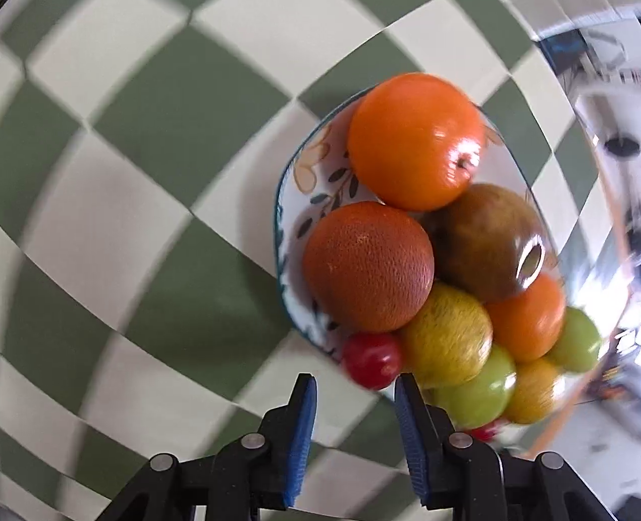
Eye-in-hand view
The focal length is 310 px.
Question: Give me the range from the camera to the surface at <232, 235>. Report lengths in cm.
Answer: 14.9 cm.

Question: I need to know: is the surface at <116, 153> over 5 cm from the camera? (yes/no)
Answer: Yes.

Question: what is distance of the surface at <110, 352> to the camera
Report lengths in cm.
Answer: 13.8 cm.

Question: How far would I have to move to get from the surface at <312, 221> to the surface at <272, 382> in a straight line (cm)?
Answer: 9.4 cm.

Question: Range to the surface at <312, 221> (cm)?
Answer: 15.4 cm.

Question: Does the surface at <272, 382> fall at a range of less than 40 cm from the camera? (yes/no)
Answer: Yes.

